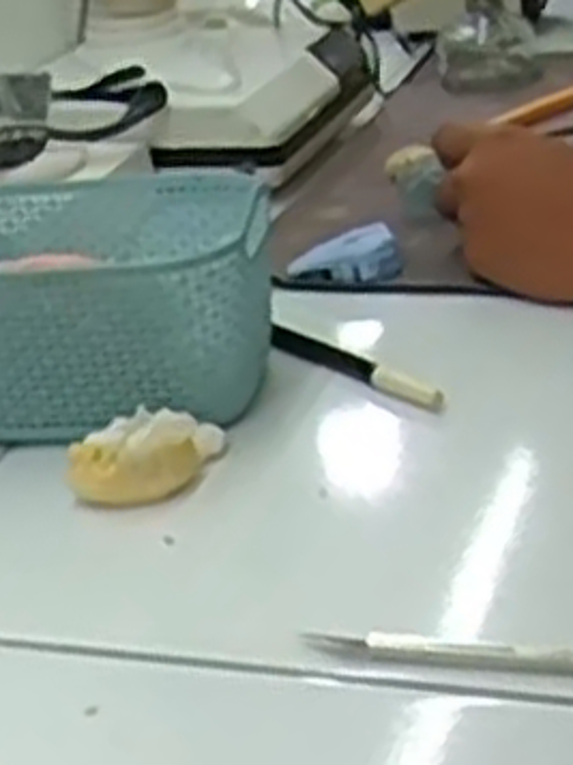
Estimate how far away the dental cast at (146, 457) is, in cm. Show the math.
Opposite edges: (77, 498), (221, 427)
Real size: about 6.5 cm
Size in the image = sqrt((221 - 77)^2 + (498 - 427)^2) = 161 px
Focal length: about 1430 px
Distance = focal length * real size / size in the image = 1430 * 6.5 / 161 = 57.7 cm
